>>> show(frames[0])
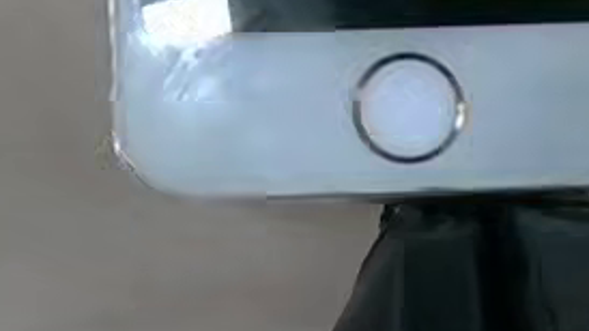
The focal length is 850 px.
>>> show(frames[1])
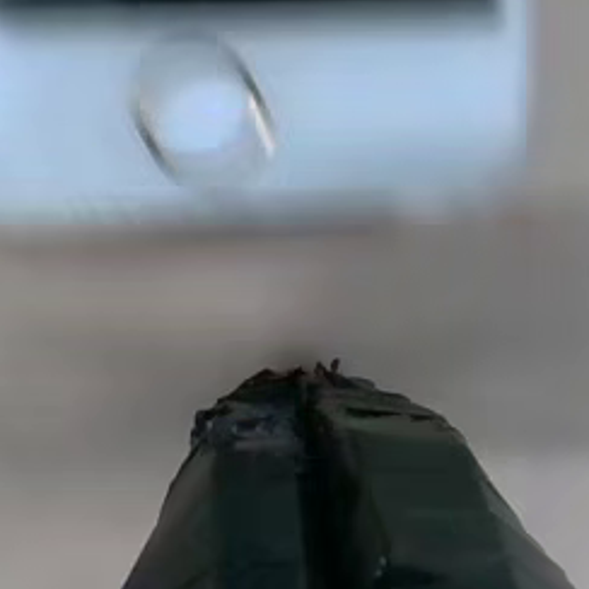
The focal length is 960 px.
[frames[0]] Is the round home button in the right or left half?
right
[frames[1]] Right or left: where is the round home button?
left
